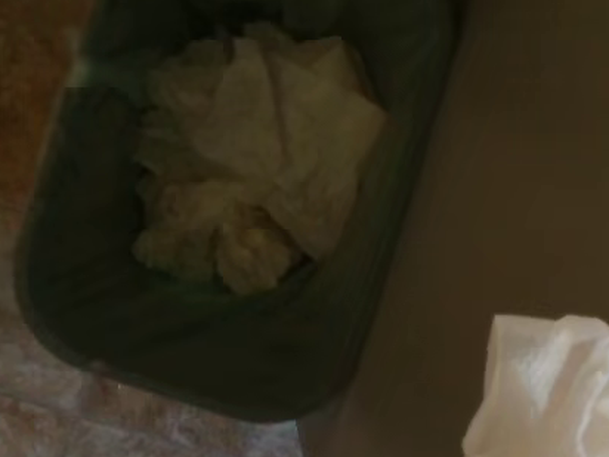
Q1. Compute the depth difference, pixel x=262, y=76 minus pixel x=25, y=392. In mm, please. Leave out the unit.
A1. -202

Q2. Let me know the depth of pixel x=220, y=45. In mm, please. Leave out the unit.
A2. 772

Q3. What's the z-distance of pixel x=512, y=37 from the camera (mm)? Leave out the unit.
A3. 503

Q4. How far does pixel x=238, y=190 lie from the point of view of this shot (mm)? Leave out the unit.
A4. 794

